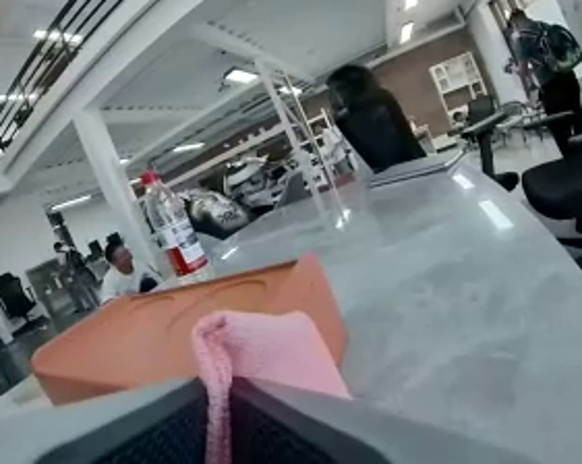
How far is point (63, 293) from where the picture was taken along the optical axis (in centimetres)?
397.5

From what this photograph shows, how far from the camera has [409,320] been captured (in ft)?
0.806

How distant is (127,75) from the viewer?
8.601 ft

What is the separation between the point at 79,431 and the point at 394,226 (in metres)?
0.463

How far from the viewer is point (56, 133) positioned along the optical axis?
2954 millimetres

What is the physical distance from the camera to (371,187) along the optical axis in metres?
0.823

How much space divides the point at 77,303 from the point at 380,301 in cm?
503.5

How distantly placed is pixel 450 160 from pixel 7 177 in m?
5.404

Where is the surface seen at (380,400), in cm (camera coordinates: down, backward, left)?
(10.0, -17.8, -5.6)

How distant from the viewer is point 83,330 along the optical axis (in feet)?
0.853

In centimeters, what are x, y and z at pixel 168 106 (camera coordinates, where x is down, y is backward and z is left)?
(-193.6, -431.6, 181.4)

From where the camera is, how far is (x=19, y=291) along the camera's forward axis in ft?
11.326

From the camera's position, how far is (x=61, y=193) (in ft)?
13.950

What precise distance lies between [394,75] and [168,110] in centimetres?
367.4

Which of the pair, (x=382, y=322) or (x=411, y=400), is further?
(x=382, y=322)

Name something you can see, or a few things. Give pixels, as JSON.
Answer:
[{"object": "orange box", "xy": [172, 330]}, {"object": "pink cloth", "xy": [276, 351]}]

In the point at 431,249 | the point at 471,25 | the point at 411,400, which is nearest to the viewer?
the point at 411,400

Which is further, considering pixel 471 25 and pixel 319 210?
pixel 471 25
